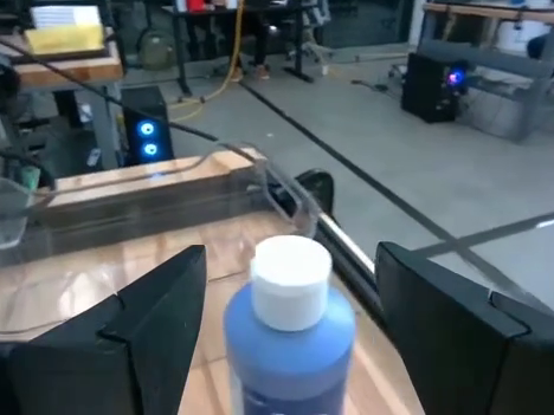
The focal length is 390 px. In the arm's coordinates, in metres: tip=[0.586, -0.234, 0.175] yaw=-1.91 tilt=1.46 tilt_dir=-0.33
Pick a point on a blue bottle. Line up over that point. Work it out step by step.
Blue bottle: pixel (289, 326)
Spot straight below the gripper: (301, 364)
Gap right in the picture ≈ -0.003 m
Gap up in the picture ≈ 0.008 m
Picture right, in the arm's axes = (cos(yaw), sin(yaw)) = (cos(-1.91), sin(-1.91)) = (-0.333, -0.943)
Picture up, in the arm's axes = (-sin(yaw), cos(yaw)) = (0.943, -0.333)
Move = gap right * picture right + gap up * picture up = -0.003 * (-0.333, -0.943) + 0.008 * (0.943, -0.333) = (0.009, 0.000) m
New position = tip + move = (0.586, -0.234) + (0.009, 0.000) = (0.595, -0.234) m
Distance to move = sqrt(0.009^2 + 0.000^2) = 0.009 m
Lined up to begin with (within 0.02 m)? 0.009 < 0.02, so yes
